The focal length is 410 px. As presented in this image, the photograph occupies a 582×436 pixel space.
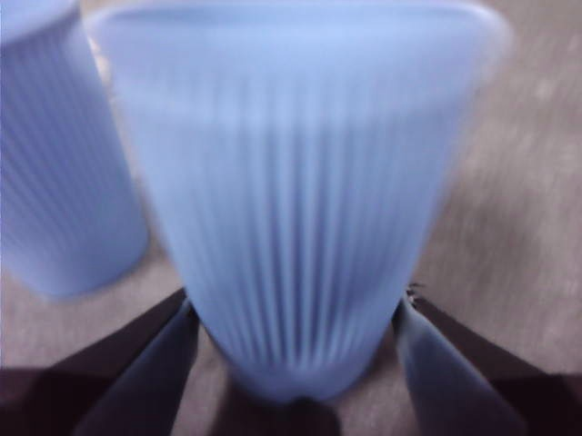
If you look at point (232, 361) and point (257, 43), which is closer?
point (257, 43)

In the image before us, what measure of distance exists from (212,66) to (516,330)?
128 mm

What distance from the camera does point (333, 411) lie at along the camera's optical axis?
5.07 inches

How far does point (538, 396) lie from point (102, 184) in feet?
0.484

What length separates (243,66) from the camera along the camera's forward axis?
0.080 meters

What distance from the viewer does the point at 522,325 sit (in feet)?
0.462

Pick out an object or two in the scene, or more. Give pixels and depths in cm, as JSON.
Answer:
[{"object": "held cup", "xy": [291, 191], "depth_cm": 7.5}]

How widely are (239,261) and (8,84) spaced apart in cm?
8.7

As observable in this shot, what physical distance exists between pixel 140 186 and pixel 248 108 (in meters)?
0.156

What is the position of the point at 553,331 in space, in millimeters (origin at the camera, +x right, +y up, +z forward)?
(86, -39, 138)

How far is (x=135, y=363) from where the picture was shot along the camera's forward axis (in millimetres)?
85

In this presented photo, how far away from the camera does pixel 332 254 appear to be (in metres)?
0.083

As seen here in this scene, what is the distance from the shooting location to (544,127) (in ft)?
0.726

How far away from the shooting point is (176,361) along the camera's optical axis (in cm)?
10.8

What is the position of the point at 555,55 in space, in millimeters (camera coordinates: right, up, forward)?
(174, 109, 278)

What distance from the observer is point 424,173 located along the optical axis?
8.6 cm

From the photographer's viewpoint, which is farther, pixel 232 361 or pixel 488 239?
pixel 488 239

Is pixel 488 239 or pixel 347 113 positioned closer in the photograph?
pixel 347 113
